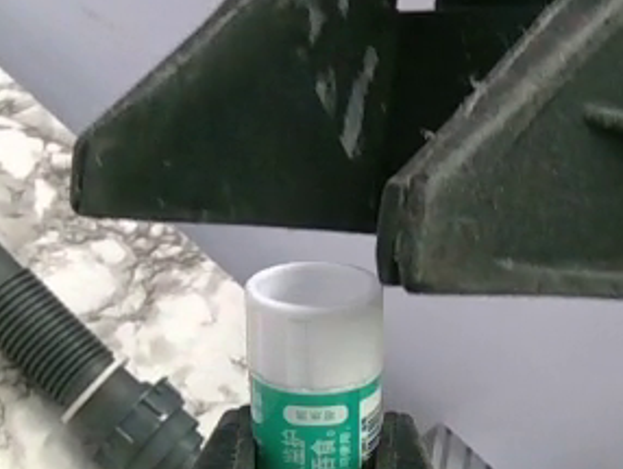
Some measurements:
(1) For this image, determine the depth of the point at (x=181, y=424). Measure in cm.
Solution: Depth: 52.2 centimeters.
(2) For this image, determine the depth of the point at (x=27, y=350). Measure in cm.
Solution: Depth: 52.6 centimeters.
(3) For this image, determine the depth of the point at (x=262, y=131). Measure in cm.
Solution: Depth: 16.5 centimeters.
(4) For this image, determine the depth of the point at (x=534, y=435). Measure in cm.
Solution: Depth: 81.2 centimeters.
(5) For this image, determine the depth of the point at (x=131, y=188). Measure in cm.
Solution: Depth: 14.6 centimeters.
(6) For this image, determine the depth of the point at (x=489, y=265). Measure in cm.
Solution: Depth: 10.1 centimeters.
